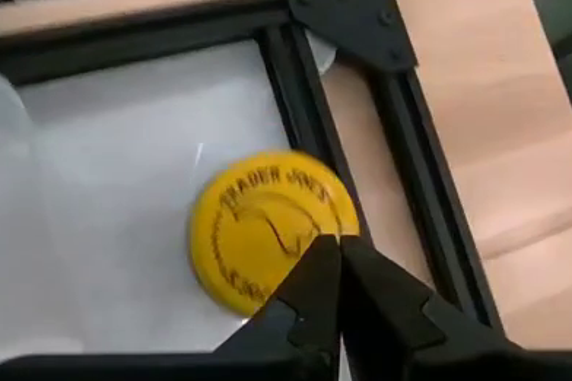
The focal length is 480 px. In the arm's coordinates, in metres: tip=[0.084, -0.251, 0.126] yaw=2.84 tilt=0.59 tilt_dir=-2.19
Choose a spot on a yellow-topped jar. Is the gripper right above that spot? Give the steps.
Yellow-topped jar: at (269, 231)
Where the gripper would land: (270, 263)
Error right in the picture ≈ -0.001 m
Error up in the picture ≈ 0.014 m
Picture right, in the arm's axes = (cos(yaw), sin(yaw)) = (cos(2.84), sin(2.84)) = (-0.955, 0.297)
Picture up, in the arm's axes = (-sin(yaw), cos(yaw)) = (-0.297, -0.955)
Move = error right * picture right + error up * picture up = -0.001 * (-0.955, 0.297) + 0.014 * (-0.297, -0.955) = (-0.003, -0.014) m
Target = tip + move = (0.084, -0.251) + (-0.003, -0.014) = (0.081, -0.265) m
Length of the move = sqrt((-0.003)^2 + (-0.014)^2) = 0.014 m
Lined up (within 0.02 m)? 0.014 < 0.02, so yes
